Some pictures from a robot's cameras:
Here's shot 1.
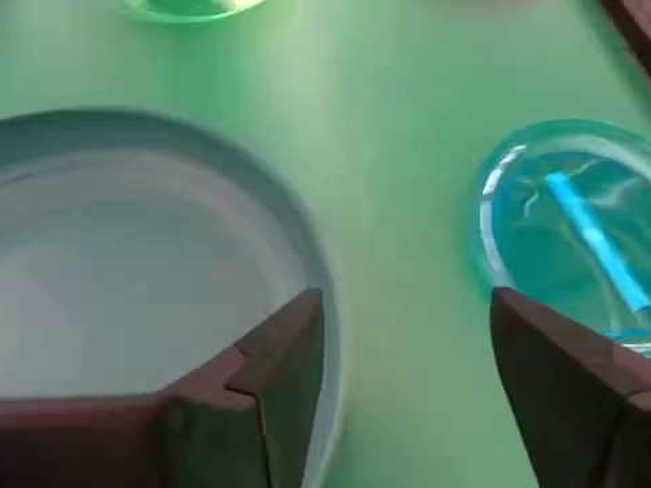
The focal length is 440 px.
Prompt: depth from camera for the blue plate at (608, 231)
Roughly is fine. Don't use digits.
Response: two hundred forty-one millimetres

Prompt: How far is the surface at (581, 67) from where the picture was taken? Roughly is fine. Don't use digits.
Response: three hundred four millimetres

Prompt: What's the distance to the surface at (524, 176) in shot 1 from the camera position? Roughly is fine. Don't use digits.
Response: two hundred fifty-six millimetres

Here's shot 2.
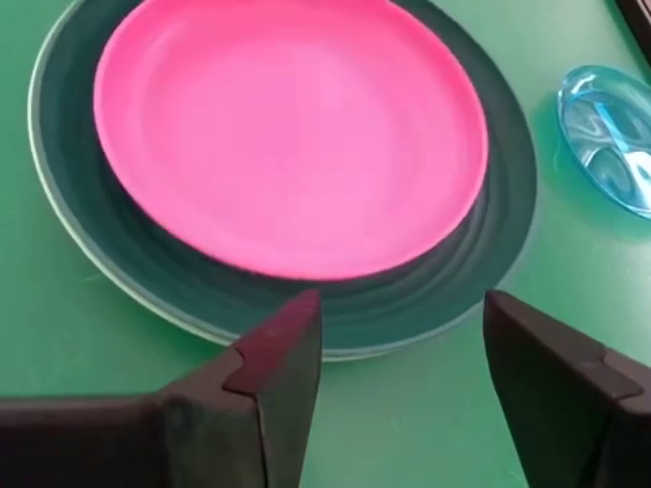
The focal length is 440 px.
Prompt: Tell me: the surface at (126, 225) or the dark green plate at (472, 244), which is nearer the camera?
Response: the surface at (126, 225)

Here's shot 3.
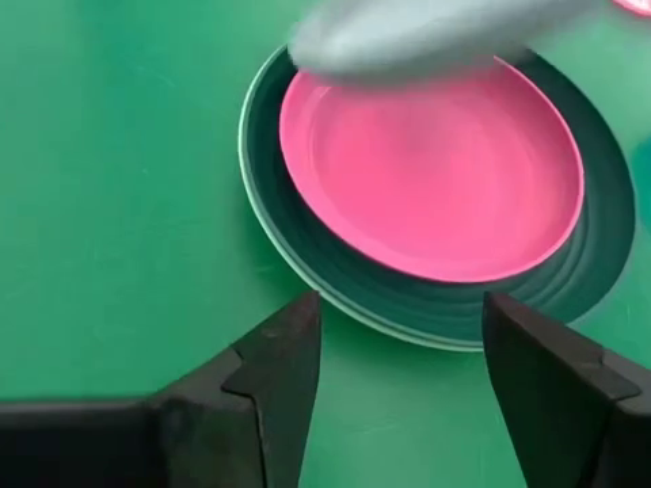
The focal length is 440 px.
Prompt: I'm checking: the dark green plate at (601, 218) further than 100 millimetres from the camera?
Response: yes

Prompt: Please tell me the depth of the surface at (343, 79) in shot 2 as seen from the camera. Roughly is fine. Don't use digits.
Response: two hundred seventy-two millimetres

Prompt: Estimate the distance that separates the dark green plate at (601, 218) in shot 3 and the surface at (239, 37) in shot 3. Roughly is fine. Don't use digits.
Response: two hundred ninety-three millimetres

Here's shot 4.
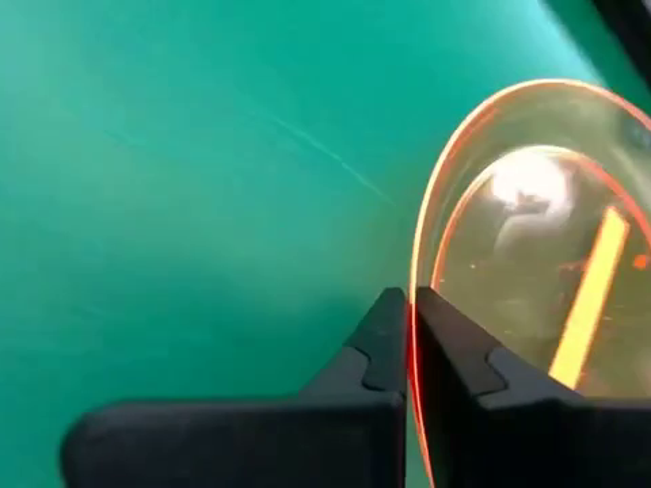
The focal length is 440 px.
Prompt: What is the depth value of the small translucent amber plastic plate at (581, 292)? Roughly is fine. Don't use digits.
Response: one hundred thirty-eight millimetres

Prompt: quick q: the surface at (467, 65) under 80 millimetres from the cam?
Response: no

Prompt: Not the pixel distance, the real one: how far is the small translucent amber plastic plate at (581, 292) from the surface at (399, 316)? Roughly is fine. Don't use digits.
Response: eighty-seven millimetres

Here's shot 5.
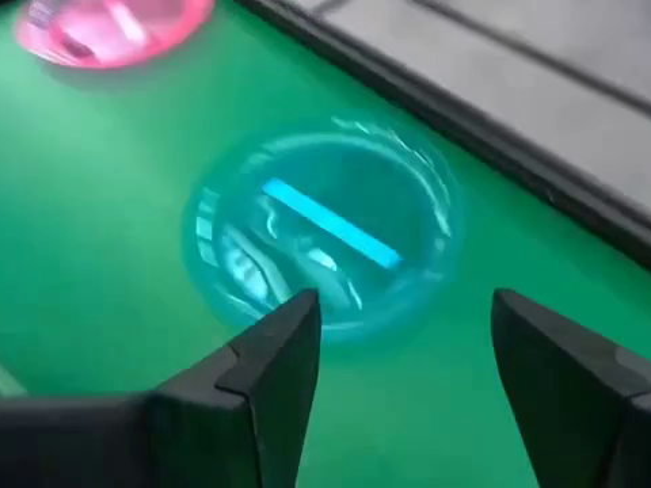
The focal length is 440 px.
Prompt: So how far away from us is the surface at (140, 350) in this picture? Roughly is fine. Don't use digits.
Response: two hundred thirty-six millimetres

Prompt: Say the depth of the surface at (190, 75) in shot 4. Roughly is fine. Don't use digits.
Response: one hundred nineteen millimetres

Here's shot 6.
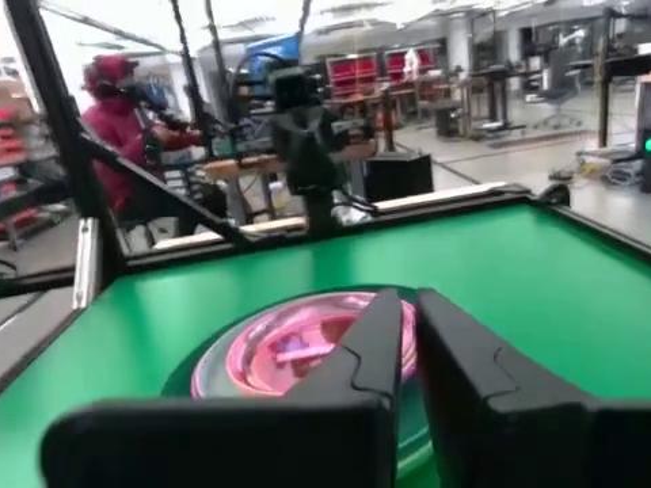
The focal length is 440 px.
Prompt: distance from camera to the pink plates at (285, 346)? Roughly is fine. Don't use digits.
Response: four hundred one millimetres

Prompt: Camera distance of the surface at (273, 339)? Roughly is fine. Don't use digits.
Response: four hundred six millimetres

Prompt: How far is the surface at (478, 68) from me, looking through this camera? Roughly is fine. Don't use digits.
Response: four thousand nine hundred twenty-four millimetres

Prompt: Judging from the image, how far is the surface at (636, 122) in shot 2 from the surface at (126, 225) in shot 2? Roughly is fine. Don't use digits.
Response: four hundred six millimetres

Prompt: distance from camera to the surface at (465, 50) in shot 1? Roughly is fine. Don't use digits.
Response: three hundred fourteen millimetres

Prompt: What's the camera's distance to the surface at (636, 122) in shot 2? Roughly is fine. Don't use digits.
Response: three hundred sixty millimetres

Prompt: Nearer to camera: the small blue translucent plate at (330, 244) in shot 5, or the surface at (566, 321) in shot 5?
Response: the surface at (566, 321) in shot 5

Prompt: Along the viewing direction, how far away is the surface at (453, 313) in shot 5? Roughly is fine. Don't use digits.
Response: two hundred twenty-three millimetres

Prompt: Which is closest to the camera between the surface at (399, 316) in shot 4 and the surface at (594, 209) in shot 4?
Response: the surface at (399, 316) in shot 4

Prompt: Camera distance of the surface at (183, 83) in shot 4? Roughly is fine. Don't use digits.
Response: one hundred eighteen millimetres

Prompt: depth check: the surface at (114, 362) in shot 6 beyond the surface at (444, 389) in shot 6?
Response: yes

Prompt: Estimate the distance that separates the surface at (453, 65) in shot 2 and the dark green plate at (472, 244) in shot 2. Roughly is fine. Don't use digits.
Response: one hundred sixteen millimetres

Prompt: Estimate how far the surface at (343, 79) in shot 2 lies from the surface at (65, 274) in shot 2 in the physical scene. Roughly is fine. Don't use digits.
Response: one hundred eighty-five millimetres

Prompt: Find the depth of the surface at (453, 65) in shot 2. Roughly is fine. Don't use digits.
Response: two hundred sixty-two millimetres

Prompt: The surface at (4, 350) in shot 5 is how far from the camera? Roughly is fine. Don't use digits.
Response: two hundred forty-six millimetres

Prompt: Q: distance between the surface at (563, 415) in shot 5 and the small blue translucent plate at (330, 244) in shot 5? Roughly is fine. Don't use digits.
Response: one hundred eighty-nine millimetres

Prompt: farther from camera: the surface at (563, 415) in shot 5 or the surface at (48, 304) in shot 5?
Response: the surface at (48, 304) in shot 5

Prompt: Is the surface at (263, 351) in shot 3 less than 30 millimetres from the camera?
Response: no

